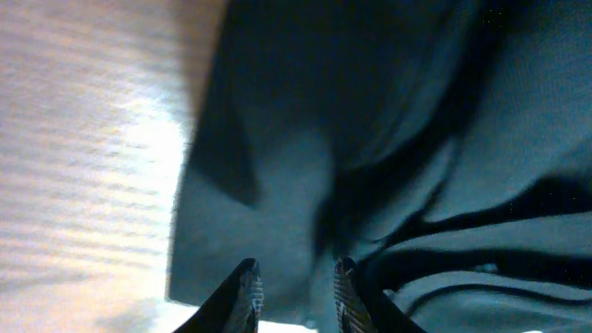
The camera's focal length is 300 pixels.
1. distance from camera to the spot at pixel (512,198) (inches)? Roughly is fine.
4 inches, roughly.
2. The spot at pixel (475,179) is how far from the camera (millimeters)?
Depth: 97 millimeters.
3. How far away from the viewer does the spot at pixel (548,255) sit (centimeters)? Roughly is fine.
Approximately 11 centimeters.
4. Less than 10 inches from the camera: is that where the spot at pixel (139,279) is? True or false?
True.
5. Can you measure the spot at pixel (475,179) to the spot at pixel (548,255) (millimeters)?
approx 47 millimeters
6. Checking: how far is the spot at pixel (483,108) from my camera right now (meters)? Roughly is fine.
I'd say 0.09 meters.
